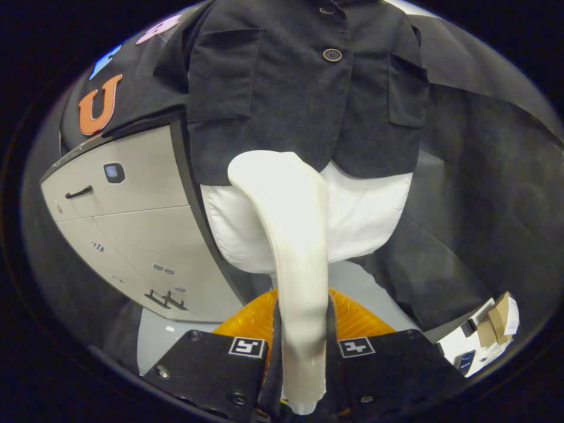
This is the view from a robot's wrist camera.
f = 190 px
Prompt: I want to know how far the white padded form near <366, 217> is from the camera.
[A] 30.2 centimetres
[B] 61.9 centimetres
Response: [A] 30.2 centimetres

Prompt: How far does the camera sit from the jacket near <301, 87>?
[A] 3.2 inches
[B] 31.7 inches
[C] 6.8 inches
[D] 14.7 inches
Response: [C] 6.8 inches

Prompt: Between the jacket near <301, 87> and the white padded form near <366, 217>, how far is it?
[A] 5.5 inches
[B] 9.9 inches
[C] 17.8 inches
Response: [B] 9.9 inches

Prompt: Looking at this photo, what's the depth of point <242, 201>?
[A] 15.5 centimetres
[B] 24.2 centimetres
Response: [B] 24.2 centimetres

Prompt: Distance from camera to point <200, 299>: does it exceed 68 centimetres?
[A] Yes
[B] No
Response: [B] No

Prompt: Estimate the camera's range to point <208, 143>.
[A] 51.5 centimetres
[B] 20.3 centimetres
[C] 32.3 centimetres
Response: [B] 20.3 centimetres

